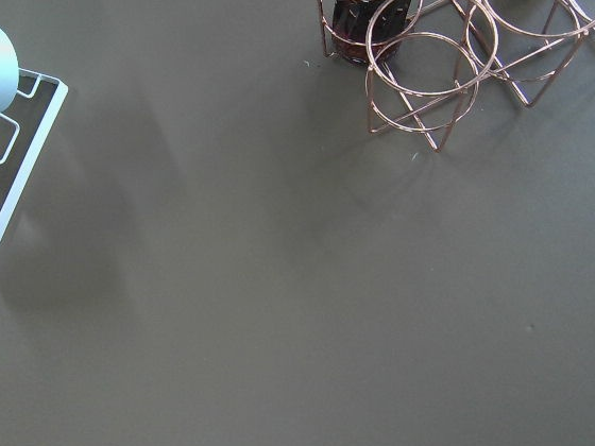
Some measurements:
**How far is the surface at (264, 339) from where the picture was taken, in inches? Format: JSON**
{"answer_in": 16.4}

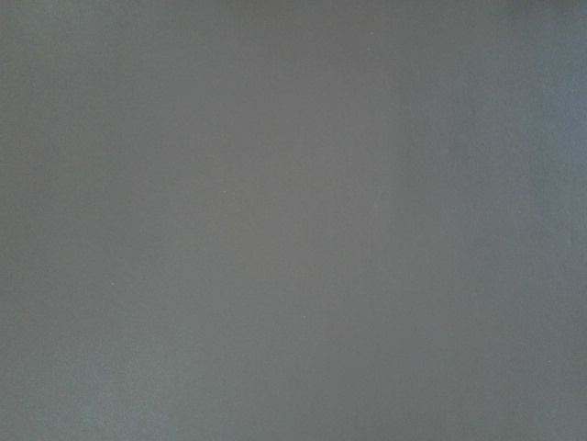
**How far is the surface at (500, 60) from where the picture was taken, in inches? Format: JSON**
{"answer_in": 11.7}

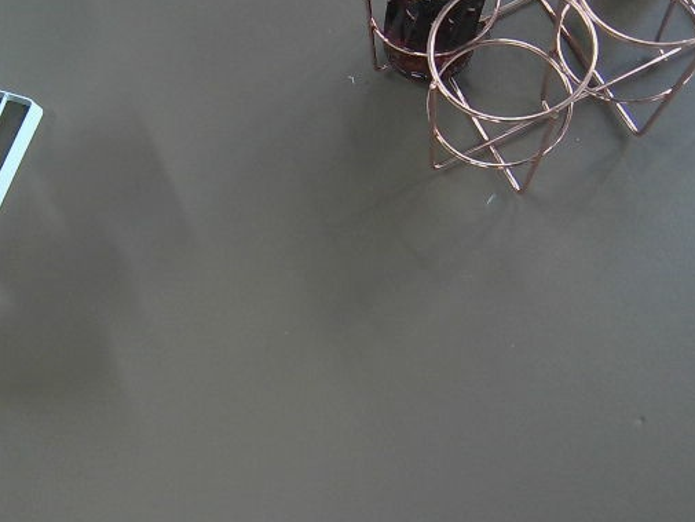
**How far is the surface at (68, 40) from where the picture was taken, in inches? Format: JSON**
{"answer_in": 20.4}

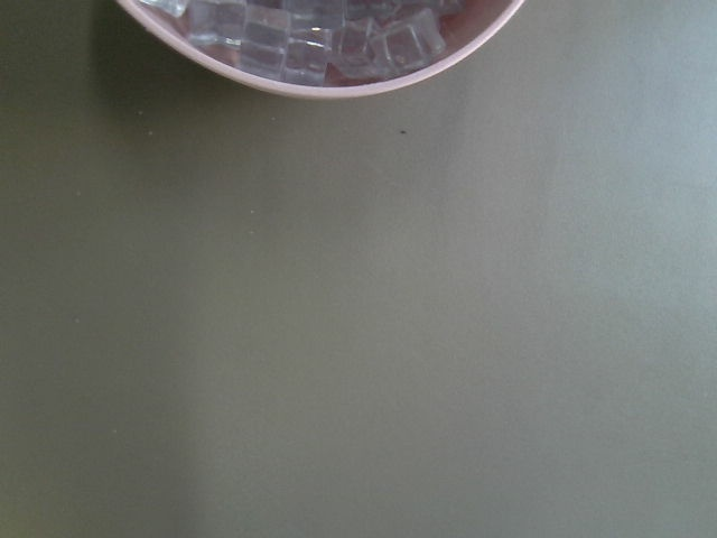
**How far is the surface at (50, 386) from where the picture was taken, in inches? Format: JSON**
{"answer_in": 11.0}

